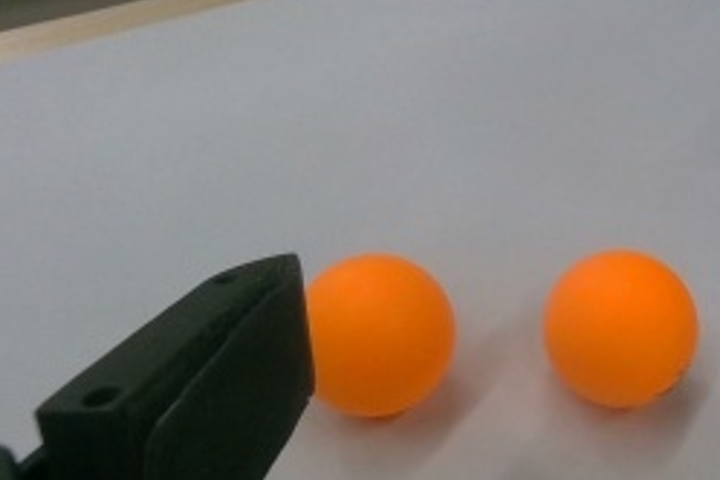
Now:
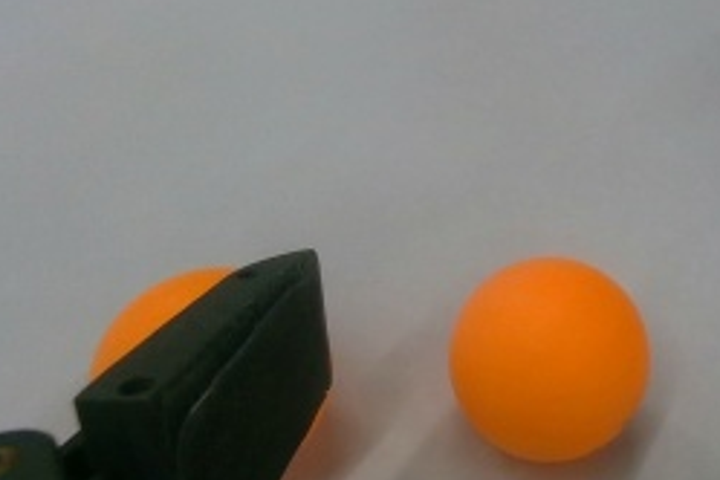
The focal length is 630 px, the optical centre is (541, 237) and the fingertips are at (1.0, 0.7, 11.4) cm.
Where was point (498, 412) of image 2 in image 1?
[580, 369]
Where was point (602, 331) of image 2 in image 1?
[659, 306]
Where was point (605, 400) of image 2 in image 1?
[662, 359]
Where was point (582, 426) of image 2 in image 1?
[644, 379]
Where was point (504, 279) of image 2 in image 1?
[584, 265]
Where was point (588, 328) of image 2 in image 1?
[650, 297]
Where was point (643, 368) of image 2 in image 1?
[693, 335]
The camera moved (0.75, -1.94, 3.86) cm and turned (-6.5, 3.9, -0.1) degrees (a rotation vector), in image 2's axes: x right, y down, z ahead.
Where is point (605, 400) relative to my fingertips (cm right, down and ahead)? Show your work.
Match in image 1: (662, 359)
Lens distortion: small
With the camera's turn undone = (662, 359) rotated by (6.5, -3.9, 0.1) degrees = (616, 285)
Shift in y = 285 - 400 = -115 px
Pixels from centre = 285 - 237 = 48 px
Depth = (focal length * move down - pixels from centre * move ahead) / shift = (630 * (-1.94) - 48 * 3.86) / (-115) = (-1222.2 - 185.28) / (-115) = -1407.48 / (-115) = 12.2 cm
Right of the camera = (x - centre x) * depth / focal length = (605 - 541) * 12.2 / 630 = 1.2 cm
Down from the camera = (y - centre y) * depth / focal length = (400 - 237) * 12.2 / 630 = 3.2 cm
From the fingertips = (right, down, depth) - fingertips = (1.2, 3.2, 12.2) - (1.0, 0.7, 11.4) = (0.2, 2.5, 0.8) cm
Between the fingers? no
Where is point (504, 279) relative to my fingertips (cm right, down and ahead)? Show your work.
Match in image 1: (584, 265)
Lens distortion: small
With the camera's turn undone = (584, 265) rotated by (6.5, -3.9, 0.1) degrees = (541, 193)
Shift in y = 193 - 279 = -86 px
Pixels from centre = 193 - 237 = -44 px
Depth = (focal length * move down - pixels from centre * move ahead) / shift = (630 * (-1.94) - (-44) * 3.86) / (-86) = (-1222.2 - (-169.84)) / (-86) = -1052.36 / (-86) = 12.2 cm
Right of the camera = (x - centre x) * depth / focal length = (504 - 541) * 12.2 / 630 = -0.7 cm
Down from the camera = (y - centre y) * depth / focal length = (279 - 237) * 12.2 / 630 = 0.8 cm
From the fingertips = (right, down, depth) - fingertips = (-0.7, 0.8, 12.2) - (1.0, 0.7, 11.4) = (-1.7, 0.1, 0.8) cm
Between the fingers? maybe
